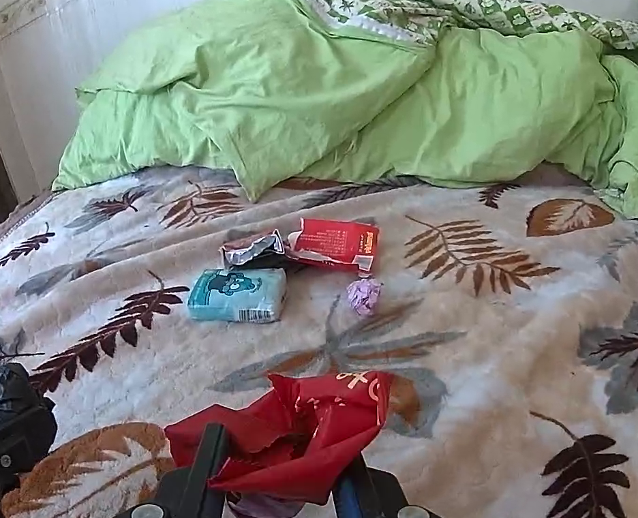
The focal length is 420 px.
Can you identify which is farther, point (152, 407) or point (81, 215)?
point (81, 215)

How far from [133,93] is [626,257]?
721mm

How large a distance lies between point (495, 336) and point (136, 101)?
0.623m

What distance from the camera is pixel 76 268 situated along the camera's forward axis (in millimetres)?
421

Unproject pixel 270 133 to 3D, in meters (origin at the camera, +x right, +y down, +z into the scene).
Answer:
(-0.063, -0.173, 0.553)

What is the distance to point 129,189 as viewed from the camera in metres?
0.635

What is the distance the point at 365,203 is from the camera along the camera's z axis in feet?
1.674

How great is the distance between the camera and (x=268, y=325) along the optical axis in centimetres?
32.5

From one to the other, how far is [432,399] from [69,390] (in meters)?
0.264

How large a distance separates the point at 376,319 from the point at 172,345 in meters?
0.161

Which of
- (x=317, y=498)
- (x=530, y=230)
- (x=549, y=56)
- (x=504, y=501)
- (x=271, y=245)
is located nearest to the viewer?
(x=317, y=498)

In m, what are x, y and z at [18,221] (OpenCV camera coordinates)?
(-0.548, -0.093, 0.629)

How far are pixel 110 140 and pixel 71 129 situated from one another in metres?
0.501

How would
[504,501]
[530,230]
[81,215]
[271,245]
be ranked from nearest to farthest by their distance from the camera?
[504,501] → [271,245] → [530,230] → [81,215]

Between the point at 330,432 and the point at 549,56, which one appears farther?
the point at 549,56

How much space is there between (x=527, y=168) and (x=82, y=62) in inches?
40.67

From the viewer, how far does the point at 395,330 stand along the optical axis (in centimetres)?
30.5

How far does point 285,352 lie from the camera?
11.71 inches

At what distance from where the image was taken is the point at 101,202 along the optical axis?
619 mm

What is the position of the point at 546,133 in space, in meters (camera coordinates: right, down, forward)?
(0.322, -0.188, 0.513)

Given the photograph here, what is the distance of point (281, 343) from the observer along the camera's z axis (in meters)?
0.305

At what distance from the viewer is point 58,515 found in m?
0.172

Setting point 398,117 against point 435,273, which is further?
point 398,117
